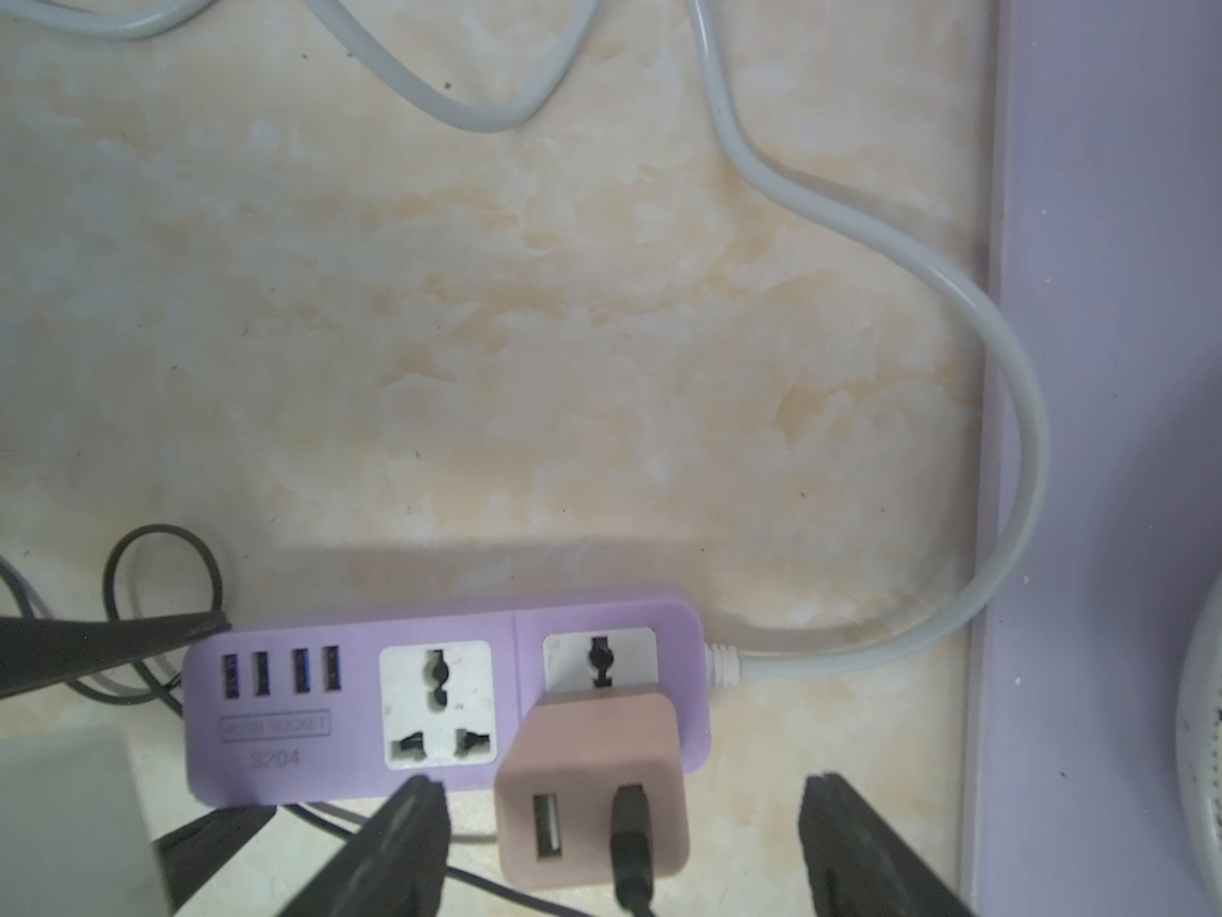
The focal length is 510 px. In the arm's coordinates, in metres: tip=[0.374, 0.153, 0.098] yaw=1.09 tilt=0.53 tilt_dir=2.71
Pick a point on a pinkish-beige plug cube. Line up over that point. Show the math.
Pinkish-beige plug cube: at (589, 737)
Where the gripper would land: (631, 692)
Error right in the picture: about -0.009 m
Error up in the picture: about -0.006 m
Picture right, in the arm's axes = (cos(yaw), sin(yaw)) = (cos(1.09), sin(1.09)) = (0.462, 0.887)
Picture up, in the arm's axes = (-sin(yaw), cos(yaw)) = (-0.887, 0.462)
Move = error right * picture right + error up * picture up = -0.009 * (0.462, 0.887) + (-0.006) * (-0.887, 0.462) = (0.001, -0.011) m
Goal = tip + move = (0.374, 0.153) + (0.001, -0.011) = (0.375, 0.142) m
Distance to move = sqrt(0.001^2 + (-0.011)^2) = 0.011 m
Lined up before moving (within 0.02 m)? 0.011 < 0.02, so yes
